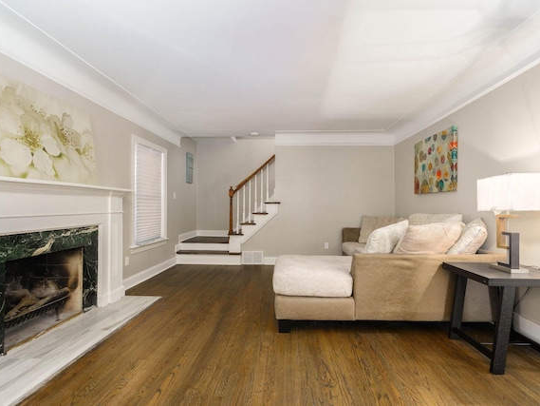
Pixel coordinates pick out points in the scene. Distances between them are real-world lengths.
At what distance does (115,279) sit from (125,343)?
48.5 inches

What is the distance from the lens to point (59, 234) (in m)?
2.75

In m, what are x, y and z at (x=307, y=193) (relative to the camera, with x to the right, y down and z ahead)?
(0.71, -0.18, 5.65)

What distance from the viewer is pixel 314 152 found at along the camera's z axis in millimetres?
5616

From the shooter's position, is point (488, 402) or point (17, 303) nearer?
point (488, 402)

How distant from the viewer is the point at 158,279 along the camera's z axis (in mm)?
4566

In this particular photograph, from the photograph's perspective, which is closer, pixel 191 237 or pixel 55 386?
pixel 55 386

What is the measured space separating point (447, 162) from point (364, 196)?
203 centimetres

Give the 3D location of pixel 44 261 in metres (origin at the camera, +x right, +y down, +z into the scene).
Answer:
(-2.14, 0.56, 2.97)

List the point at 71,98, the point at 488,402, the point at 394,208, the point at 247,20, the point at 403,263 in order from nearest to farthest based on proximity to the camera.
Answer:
the point at 488,402 < the point at 247,20 < the point at 403,263 < the point at 71,98 < the point at 394,208

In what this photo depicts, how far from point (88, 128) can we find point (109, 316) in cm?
189

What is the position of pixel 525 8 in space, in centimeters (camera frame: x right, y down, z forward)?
(167, -127, 190)

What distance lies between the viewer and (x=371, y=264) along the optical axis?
8.35 feet

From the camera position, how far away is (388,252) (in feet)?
8.88

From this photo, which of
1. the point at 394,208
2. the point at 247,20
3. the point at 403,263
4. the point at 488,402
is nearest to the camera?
the point at 488,402

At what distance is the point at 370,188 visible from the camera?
555 cm

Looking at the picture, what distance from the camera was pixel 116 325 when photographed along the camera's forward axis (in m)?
2.77

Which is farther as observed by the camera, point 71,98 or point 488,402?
point 71,98

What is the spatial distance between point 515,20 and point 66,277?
4339 mm

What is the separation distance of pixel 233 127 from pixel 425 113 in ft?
9.78

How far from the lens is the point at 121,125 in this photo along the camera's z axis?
3892 mm

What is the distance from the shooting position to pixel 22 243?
2.37 meters

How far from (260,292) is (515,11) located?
3548 mm
